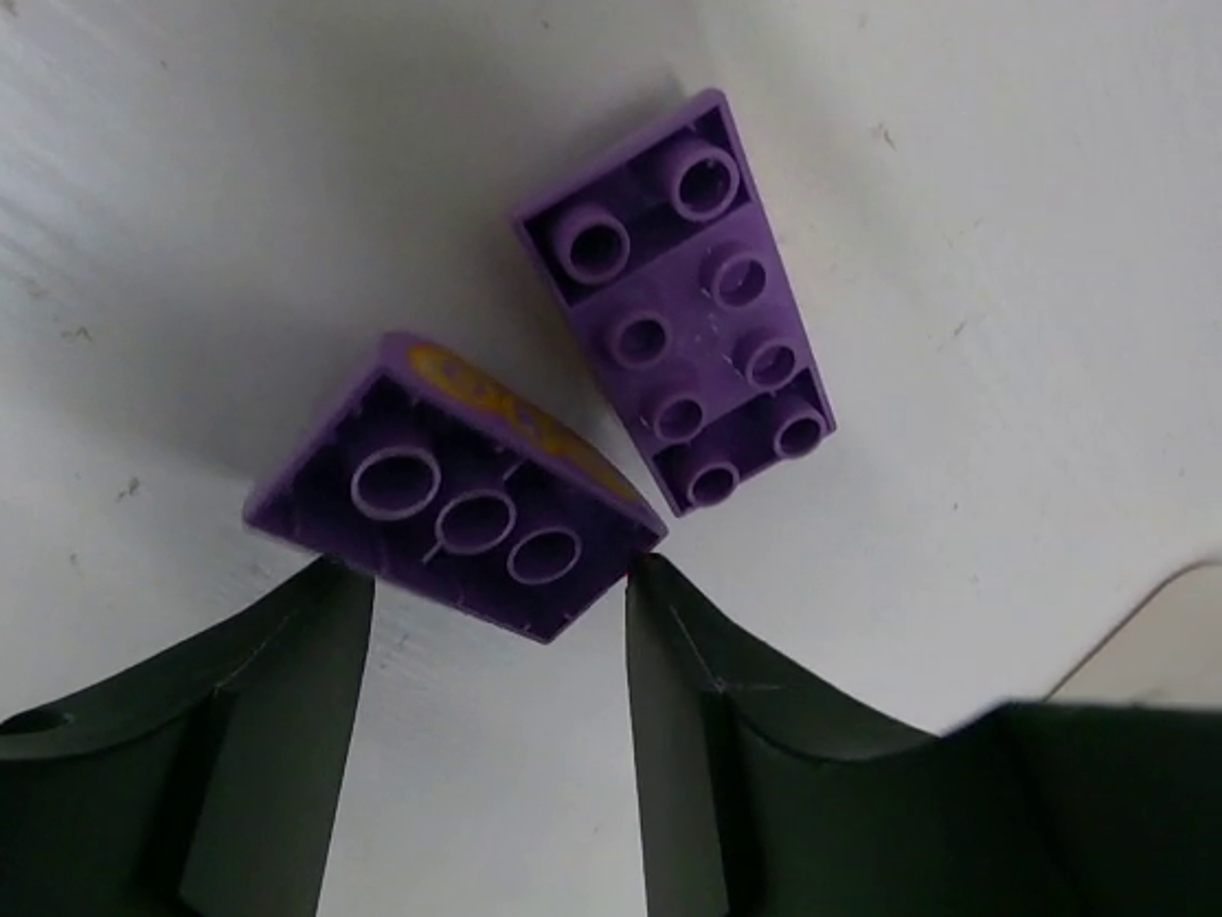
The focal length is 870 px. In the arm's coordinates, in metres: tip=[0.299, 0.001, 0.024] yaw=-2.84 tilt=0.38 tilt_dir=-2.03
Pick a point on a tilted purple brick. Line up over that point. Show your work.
Tilted purple brick: at (455, 499)
Where the gripper would land: (484, 569)
Gap right in the picture ≈ -0.006 m
Gap up in the picture ≈ 0.023 m
Picture right, in the arm's axes = (cos(yaw), sin(yaw)) = (cos(-2.84), sin(-2.84)) = (-0.955, -0.297)
Picture up, in the arm's axes = (-sin(yaw), cos(yaw)) = (0.297, -0.955)
Move = gap right × picture right + gap up × picture up = -0.006 × (-0.955, -0.297) + 0.023 × (0.297, -0.955) = (0.013, -0.020) m
Goal = tip + move = (0.299, 0.001) + (0.013, -0.020) = (0.312, -0.019) m
Length of the move = √(0.013² + (-0.020)²) = 0.024 m
Already lined up (within 0.02 m)? 0.024 ≥ 0.02, so no
